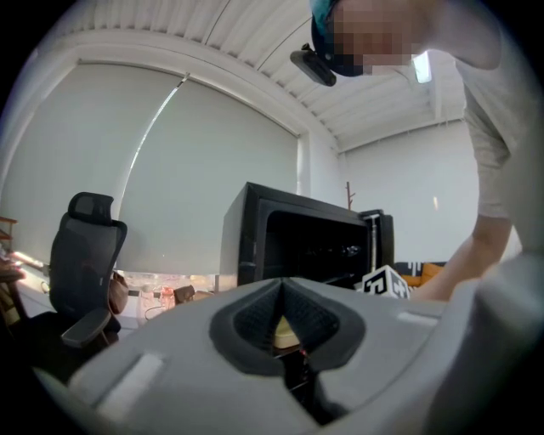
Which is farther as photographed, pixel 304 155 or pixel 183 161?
pixel 304 155

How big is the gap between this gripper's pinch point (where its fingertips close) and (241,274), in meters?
0.067

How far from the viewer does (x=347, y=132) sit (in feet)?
6.223

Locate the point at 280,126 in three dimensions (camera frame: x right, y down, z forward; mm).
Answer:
(59, -1269, 1588)

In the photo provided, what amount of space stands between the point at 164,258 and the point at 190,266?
0.206 meters

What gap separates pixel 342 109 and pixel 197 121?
6.407ft

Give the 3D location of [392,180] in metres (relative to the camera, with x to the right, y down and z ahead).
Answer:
(1.824, -0.558, 1.562)

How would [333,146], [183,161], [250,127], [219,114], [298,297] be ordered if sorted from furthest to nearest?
[333,146] > [250,127] > [219,114] > [183,161] > [298,297]

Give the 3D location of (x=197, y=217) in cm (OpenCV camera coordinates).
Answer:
(-61.7, 0.8, 91.8)

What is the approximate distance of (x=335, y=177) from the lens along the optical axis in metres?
2.033

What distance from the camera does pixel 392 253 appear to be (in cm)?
27.7

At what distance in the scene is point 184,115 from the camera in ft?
2.742

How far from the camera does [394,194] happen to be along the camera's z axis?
152.7 centimetres

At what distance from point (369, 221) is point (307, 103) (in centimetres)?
201.9

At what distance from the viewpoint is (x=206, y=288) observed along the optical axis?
1125 millimetres

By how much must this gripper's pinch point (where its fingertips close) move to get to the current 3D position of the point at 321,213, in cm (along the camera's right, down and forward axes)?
(7.9, -5.8, 12.5)

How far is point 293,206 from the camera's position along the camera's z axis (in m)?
0.205

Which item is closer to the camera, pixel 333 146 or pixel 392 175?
pixel 392 175

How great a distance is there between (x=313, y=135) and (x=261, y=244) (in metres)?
2.124

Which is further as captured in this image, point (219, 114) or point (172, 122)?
point (219, 114)

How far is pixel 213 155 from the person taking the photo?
1021 millimetres

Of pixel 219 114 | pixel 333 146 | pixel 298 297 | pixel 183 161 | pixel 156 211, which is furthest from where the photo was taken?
pixel 333 146

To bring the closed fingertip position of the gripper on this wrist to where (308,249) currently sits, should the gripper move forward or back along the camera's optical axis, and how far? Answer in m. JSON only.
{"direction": "forward", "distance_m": 0.356}

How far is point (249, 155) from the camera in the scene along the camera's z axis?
1.257 meters

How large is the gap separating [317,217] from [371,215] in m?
0.222

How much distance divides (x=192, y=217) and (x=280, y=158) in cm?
120.6

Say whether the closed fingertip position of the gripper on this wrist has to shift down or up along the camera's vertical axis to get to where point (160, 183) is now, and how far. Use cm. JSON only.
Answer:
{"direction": "up", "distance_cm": 29.1}
